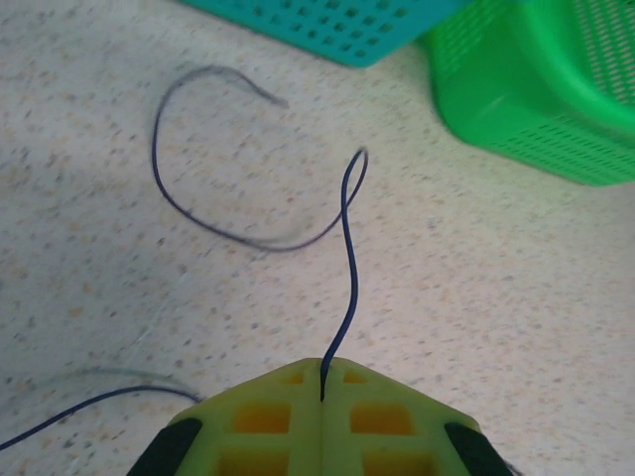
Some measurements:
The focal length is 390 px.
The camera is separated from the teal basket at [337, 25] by 21.4 cm.
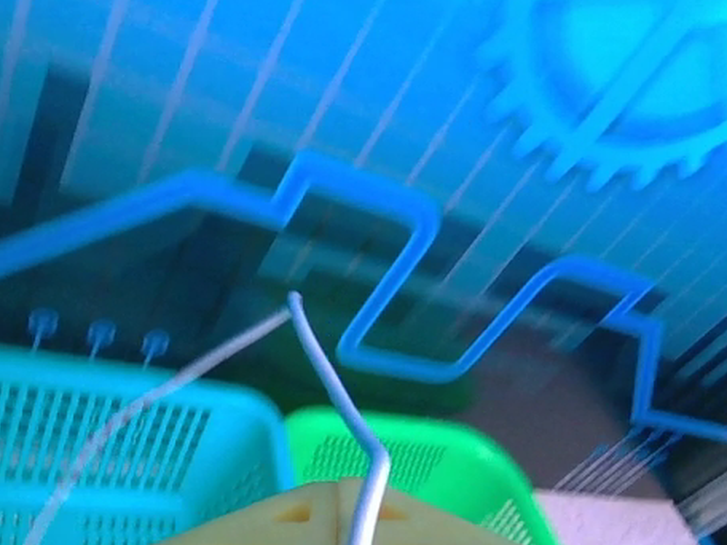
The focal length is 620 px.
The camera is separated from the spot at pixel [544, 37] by 34.8 cm.
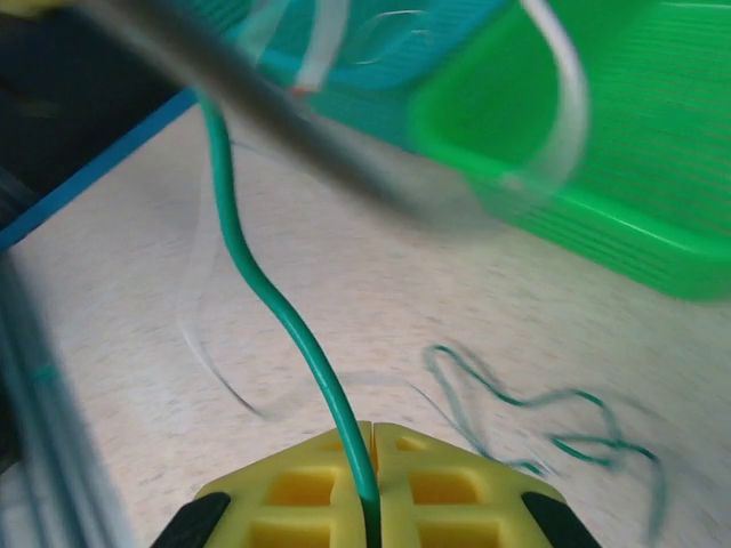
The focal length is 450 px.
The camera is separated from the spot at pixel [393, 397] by 30.5 cm.
